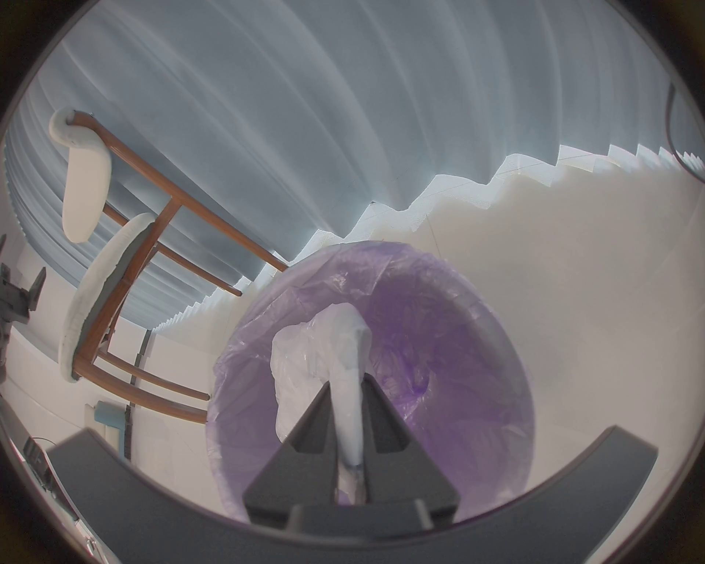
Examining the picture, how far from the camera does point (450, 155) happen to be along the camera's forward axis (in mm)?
356

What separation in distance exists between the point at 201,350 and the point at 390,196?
99.9 cm

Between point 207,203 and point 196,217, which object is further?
point 196,217

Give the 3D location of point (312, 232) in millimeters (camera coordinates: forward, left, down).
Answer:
(606, 127, -166)

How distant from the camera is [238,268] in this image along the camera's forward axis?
62.0 centimetres

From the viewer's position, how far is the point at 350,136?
0.33 metres

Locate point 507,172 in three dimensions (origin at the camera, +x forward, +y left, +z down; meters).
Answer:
(0.362, -0.407, -0.288)

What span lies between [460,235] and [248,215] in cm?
52.7

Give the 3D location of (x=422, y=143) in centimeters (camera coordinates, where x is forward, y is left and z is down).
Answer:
(36.1, -16.4, -32.3)

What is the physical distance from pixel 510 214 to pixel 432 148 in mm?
236

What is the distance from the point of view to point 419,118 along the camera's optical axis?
322 millimetres

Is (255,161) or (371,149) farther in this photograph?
(255,161)

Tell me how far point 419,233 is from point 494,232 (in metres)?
0.17

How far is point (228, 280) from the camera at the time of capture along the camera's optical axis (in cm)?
70.5

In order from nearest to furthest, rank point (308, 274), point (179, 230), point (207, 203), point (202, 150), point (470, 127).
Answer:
1. point (308, 274)
2. point (470, 127)
3. point (202, 150)
4. point (207, 203)
5. point (179, 230)

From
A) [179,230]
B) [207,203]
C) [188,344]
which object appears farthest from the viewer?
[188,344]

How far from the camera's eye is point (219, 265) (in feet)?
2.07

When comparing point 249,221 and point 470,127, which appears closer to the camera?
point 470,127

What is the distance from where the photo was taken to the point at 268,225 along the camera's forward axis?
505 millimetres

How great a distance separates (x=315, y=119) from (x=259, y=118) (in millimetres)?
124

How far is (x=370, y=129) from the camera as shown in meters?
0.28

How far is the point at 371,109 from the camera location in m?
0.26

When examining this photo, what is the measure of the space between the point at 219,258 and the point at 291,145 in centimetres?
45.1
